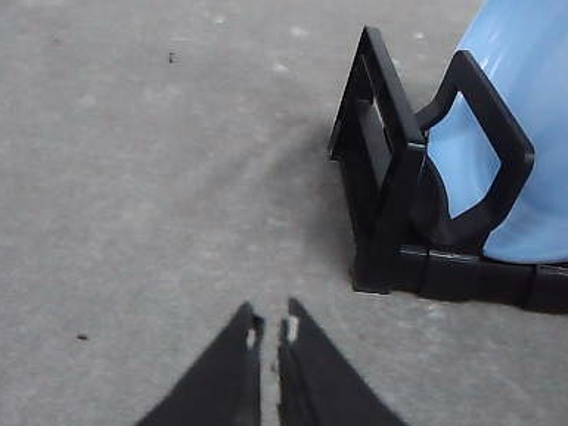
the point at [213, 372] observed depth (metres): 0.099
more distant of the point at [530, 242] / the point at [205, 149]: point at [205, 149]
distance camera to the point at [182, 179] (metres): 0.349
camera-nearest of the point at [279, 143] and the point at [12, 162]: point at [12, 162]
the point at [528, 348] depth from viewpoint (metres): 0.302
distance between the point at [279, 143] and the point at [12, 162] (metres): 0.149
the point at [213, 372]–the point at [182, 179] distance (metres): 0.256
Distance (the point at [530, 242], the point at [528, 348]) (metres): 0.046
